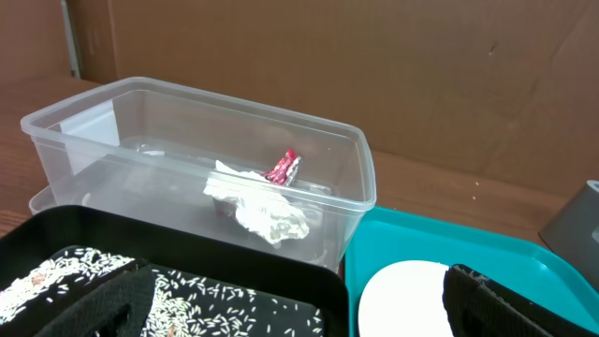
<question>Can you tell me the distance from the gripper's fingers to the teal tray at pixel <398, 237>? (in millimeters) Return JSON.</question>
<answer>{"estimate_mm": 327}</answer>
